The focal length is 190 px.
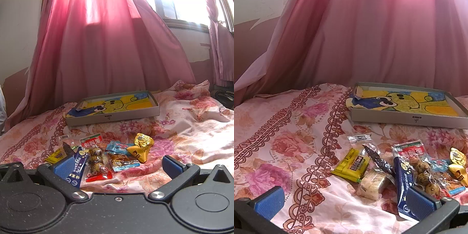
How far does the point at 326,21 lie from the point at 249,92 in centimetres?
40.7

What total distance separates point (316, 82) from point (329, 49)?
156 mm

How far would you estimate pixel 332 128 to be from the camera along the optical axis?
47.0 cm

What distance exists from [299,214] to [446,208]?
0.223 m

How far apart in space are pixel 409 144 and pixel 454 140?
0.596ft

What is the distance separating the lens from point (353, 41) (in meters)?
0.805

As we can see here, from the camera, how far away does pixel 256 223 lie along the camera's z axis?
0.209 ft

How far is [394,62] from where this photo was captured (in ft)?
2.717

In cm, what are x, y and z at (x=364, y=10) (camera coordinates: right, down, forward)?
(6.2, -48.3, 76.4)

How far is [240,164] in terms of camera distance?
310 mm

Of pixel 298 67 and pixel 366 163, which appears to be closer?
pixel 366 163

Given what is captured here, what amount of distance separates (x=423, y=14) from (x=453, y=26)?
0.556 ft

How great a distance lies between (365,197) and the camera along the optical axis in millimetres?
291

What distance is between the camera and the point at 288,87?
83.3 cm

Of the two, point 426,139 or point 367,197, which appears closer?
point 367,197

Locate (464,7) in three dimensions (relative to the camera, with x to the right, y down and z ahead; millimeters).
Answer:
(457, -464, 579)

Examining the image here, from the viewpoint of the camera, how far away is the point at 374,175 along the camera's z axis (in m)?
0.314

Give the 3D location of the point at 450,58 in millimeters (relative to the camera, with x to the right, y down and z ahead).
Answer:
(472, -292, 791)

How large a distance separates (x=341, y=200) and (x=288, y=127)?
31.1cm

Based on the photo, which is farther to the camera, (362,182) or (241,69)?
(241,69)

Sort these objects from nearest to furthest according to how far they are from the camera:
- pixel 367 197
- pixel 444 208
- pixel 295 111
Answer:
pixel 444 208 → pixel 367 197 → pixel 295 111

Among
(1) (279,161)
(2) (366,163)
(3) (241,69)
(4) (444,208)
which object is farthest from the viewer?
(3) (241,69)

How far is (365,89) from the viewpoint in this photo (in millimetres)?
696
